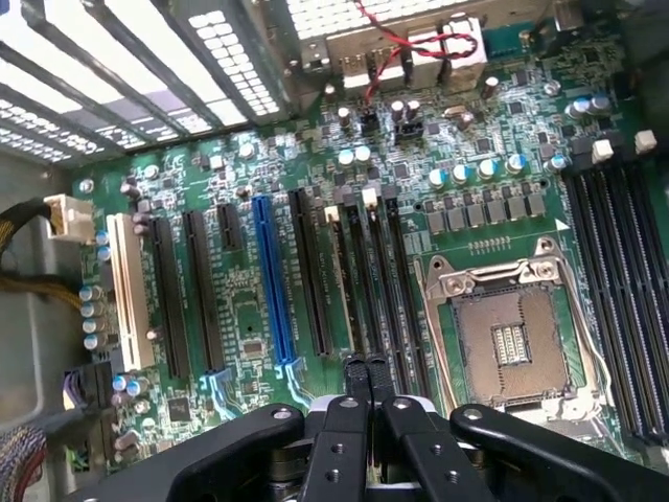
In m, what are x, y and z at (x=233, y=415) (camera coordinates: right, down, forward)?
(-0.051, 0.081, 0.208)

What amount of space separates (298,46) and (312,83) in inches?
1.08

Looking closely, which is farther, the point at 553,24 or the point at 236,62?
the point at 553,24

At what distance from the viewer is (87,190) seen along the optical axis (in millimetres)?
243

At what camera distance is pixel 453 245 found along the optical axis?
218mm

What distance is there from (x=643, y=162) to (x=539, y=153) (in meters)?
0.049

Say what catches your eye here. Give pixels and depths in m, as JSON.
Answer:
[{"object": "ram", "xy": [342, 277], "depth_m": 0.220}, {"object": "bare CPU socket", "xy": [512, 340], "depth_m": 0.210}]

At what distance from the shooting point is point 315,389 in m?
0.220

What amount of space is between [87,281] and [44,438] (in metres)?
0.102

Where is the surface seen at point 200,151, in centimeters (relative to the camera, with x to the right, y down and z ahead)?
(-7.8, -6.1, 23.9)

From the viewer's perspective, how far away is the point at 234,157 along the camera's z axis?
0.236 metres

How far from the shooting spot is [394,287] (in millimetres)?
217

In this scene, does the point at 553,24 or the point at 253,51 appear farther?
the point at 553,24

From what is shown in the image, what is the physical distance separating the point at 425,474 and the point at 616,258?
0.599 feet

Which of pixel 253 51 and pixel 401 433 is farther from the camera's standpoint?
pixel 253 51

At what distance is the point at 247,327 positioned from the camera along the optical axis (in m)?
0.227

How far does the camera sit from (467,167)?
0.212m

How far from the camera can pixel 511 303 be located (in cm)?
21.0
